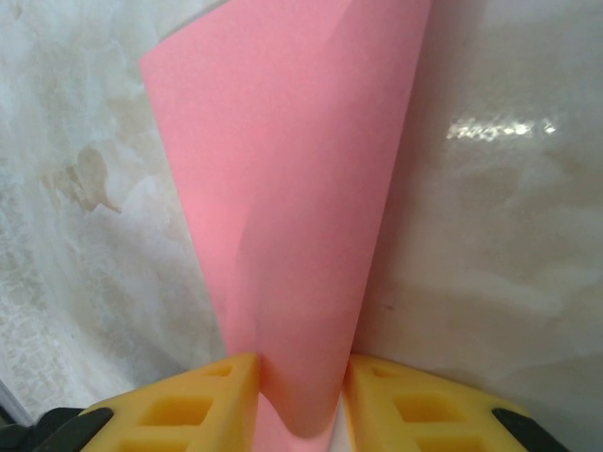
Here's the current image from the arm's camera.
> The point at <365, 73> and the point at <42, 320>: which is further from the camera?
Comparing the point at <365, 73> with the point at <42, 320>, the object at greater depth is the point at <42, 320>.
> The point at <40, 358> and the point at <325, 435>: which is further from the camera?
Comparing the point at <40, 358> with the point at <325, 435>, the object at greater depth is the point at <40, 358>.
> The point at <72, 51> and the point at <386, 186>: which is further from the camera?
Comparing the point at <72, 51> with the point at <386, 186>, the object at greater depth is the point at <72, 51>.
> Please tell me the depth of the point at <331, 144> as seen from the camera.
Seen from the camera, the point at <331, 144> lies at a depth of 74 mm.
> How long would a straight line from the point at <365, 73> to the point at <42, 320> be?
The point at <365, 73> and the point at <42, 320> sit about 285 mm from each other.
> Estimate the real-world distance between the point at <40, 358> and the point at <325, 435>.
The real-world distance between the point at <40, 358> and the point at <325, 435> is approximately 289 mm.
